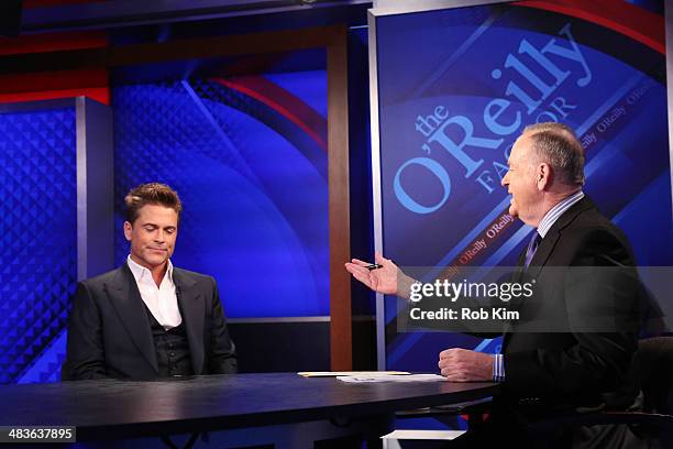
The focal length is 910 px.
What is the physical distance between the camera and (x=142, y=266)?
3.39 metres

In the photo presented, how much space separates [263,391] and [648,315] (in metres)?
2.04

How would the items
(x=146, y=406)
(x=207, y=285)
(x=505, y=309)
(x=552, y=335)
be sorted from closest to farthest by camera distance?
(x=146, y=406)
(x=552, y=335)
(x=505, y=309)
(x=207, y=285)

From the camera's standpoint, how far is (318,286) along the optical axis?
4309 millimetres

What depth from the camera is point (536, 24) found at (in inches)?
146

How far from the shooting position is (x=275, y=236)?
4367 mm

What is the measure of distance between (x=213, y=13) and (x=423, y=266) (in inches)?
60.0

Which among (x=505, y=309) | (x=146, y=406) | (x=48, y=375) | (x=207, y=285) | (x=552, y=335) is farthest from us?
(x=48, y=375)

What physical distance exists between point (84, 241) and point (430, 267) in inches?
62.8

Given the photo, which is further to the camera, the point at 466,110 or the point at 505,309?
the point at 466,110

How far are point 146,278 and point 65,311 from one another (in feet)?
3.67

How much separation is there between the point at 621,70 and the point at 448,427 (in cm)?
162

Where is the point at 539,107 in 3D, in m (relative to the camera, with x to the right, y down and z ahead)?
(0.82, -0.47, 3.70)

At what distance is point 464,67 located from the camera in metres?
3.77

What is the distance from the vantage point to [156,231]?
3457 millimetres

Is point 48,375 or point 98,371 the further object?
point 48,375

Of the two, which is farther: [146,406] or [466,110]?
[466,110]

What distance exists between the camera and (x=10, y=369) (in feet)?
14.2

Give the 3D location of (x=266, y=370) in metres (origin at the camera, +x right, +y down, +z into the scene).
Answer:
(-0.31, 0.65, 4.07)

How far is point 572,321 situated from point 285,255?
231 cm

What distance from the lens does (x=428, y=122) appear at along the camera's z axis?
3814 mm

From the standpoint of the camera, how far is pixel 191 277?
352 cm

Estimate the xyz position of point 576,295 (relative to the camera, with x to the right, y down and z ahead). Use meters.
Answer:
(0.58, 0.17, 2.19)
